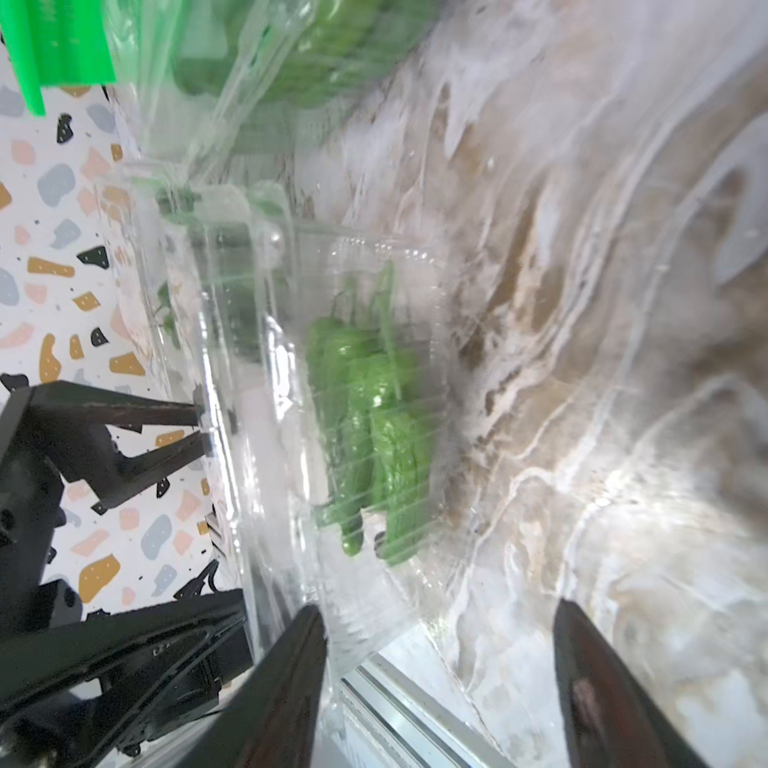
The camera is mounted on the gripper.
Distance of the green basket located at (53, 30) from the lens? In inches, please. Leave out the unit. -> 10.1
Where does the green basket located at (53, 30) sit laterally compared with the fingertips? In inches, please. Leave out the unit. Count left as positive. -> +9.2
